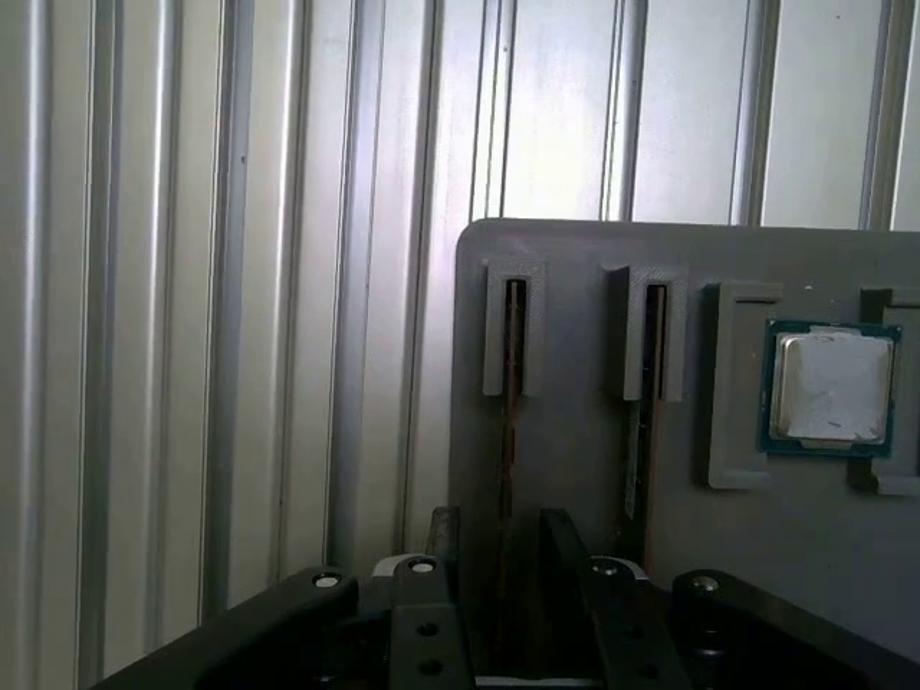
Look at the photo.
(1) Can you estimate how wide the square silver processor actually is (millimeters)? Roughly is fine. Use a full sentence.
Solution: The square silver processor has a width of 32 mm.
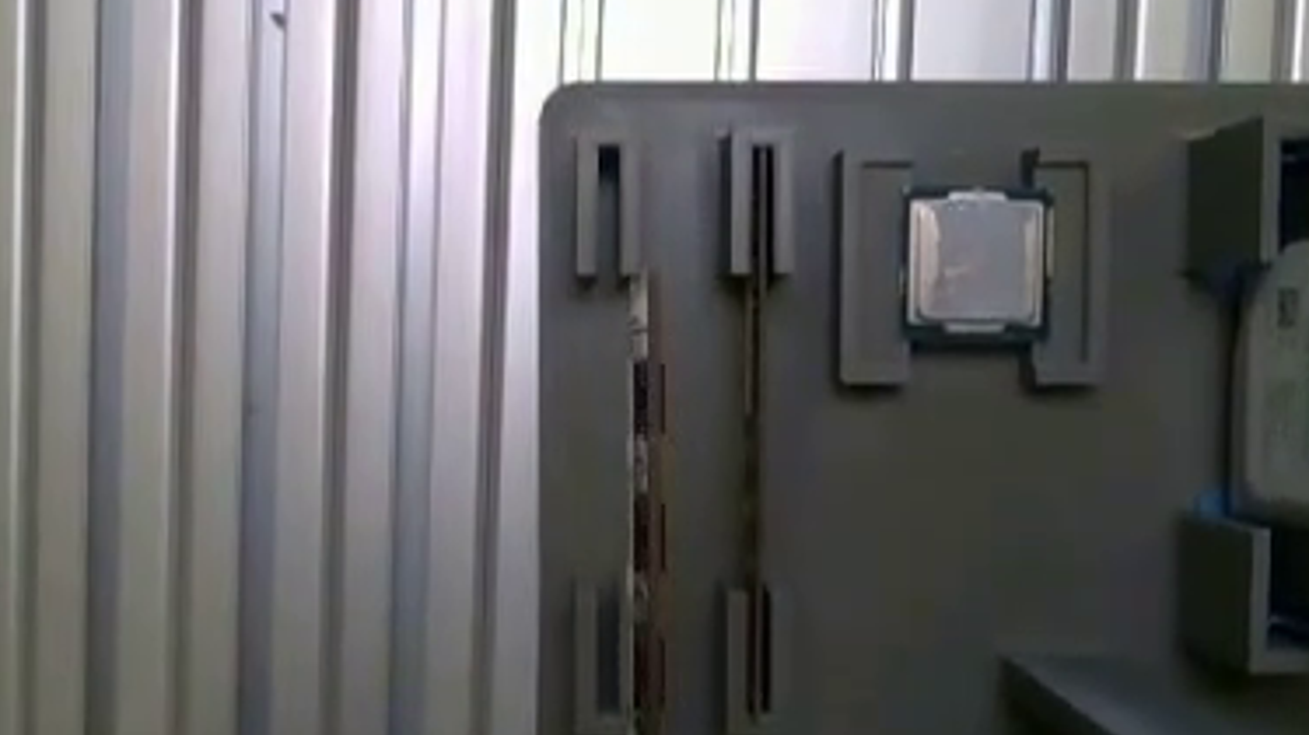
(2) Can you estimate how wide the square silver processor chip actually is (millimeters)? Roughly is fine. Use a full sentence.
Solution: The square silver processor chip has a width of 34 mm.
